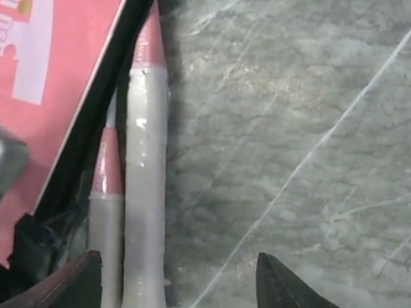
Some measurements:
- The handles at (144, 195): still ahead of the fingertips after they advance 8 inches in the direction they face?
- nope
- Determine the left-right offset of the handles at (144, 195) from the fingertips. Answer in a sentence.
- Lining my fingers up with the handles at (144, 195) takes a sideways move of 3 centimetres left.
